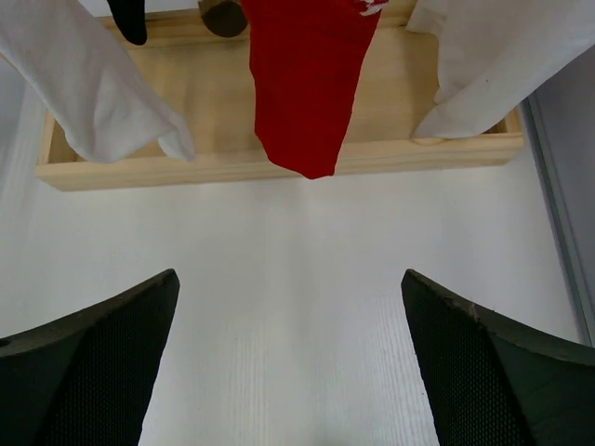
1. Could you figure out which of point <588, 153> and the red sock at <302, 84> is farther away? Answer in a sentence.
Between point <588, 153> and the red sock at <302, 84>, the object deeper in the scene is point <588, 153>.
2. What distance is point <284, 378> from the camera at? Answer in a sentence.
The estimated depth of point <284, 378> from the camera is 393 millimetres.
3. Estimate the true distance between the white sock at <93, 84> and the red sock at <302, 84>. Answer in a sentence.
The 3D distance between the white sock at <93, 84> and the red sock at <302, 84> comes to 117 millimetres.
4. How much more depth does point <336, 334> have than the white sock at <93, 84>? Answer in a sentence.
The distance from the camera to point <336, 334> exceeds that to the white sock at <93, 84> by 211 millimetres.
